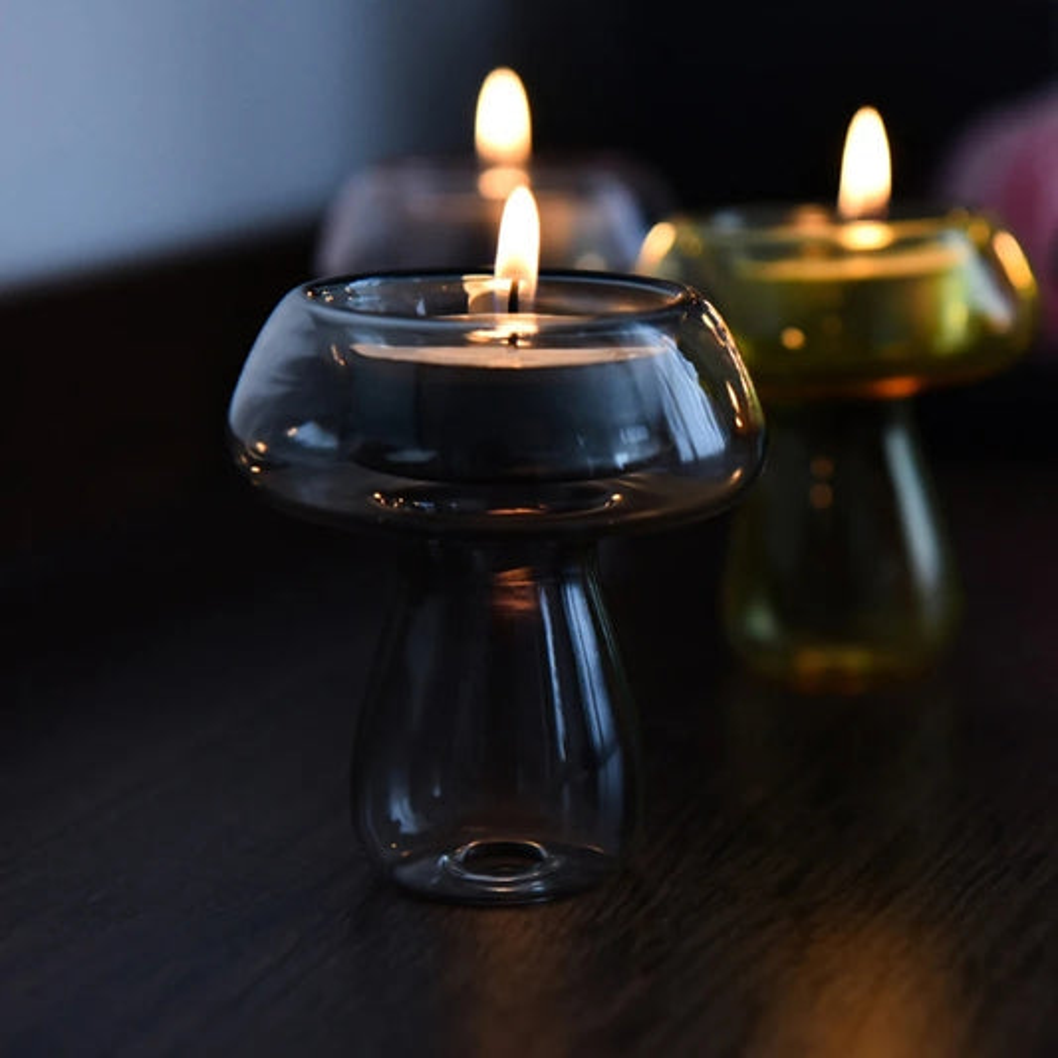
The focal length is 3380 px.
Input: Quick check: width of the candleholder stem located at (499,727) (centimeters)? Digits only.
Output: 4
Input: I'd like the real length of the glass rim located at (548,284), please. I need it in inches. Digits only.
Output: 2
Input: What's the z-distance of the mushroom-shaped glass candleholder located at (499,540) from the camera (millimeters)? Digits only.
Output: 419
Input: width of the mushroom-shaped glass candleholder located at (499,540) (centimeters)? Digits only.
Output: 6
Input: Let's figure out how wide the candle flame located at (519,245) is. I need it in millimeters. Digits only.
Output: 6
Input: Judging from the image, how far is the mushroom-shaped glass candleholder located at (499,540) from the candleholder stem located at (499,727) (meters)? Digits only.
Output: 0.03
